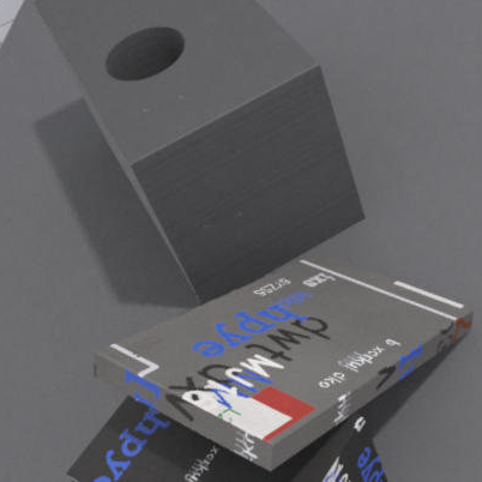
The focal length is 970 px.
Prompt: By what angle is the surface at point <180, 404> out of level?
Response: 56 degrees.

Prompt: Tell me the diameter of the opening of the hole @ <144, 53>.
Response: 31 mm.

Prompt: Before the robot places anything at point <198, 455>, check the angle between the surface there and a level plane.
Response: 0 degrees.

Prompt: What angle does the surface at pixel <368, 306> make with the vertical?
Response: 57 degrees.

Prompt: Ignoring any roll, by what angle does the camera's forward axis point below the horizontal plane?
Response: 46 degrees.

